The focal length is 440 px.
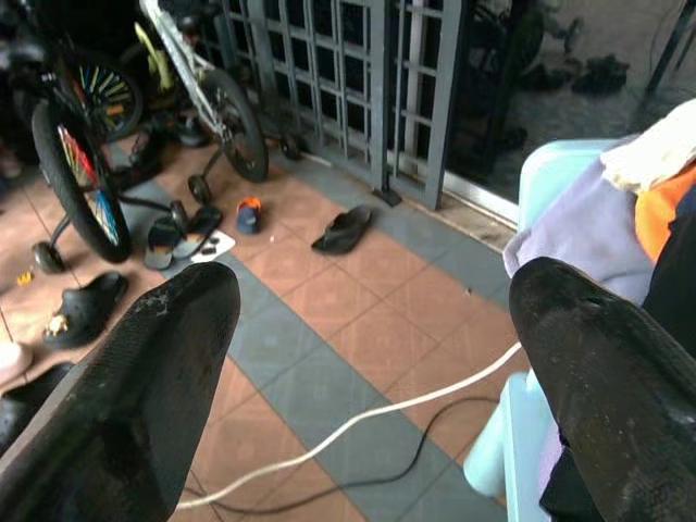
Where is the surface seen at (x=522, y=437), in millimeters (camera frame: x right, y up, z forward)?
(216, -223, 556)

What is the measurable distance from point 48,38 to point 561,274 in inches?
56.14

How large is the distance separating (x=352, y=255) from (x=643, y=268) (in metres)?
0.95

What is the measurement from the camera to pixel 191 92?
1499mm

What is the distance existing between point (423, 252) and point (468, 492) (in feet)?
2.00

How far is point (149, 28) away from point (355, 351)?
1366 millimetres

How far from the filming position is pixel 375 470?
2.721 feet

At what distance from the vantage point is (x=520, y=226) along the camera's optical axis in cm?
45.3

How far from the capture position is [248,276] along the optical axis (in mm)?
1186

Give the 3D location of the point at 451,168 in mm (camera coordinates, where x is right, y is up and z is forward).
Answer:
(308, 291, 1361)

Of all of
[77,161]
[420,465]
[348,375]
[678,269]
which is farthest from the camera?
[77,161]

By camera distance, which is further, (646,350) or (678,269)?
(678,269)

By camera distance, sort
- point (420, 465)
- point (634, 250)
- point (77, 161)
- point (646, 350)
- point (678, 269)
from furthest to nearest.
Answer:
1. point (77, 161)
2. point (420, 465)
3. point (634, 250)
4. point (678, 269)
5. point (646, 350)

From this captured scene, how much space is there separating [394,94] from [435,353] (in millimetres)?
709

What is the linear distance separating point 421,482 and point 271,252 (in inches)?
27.87

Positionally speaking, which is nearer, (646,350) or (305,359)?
(646,350)

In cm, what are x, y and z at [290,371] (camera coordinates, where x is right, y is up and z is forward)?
(-13.7, -24.5, 98.6)

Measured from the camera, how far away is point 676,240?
22.9 cm

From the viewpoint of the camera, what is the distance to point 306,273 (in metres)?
1.18

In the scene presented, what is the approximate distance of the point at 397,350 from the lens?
1.01m

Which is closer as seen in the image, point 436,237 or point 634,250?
point 634,250

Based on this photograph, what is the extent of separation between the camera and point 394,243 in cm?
124.7

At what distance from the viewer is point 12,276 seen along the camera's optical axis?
4.060 ft
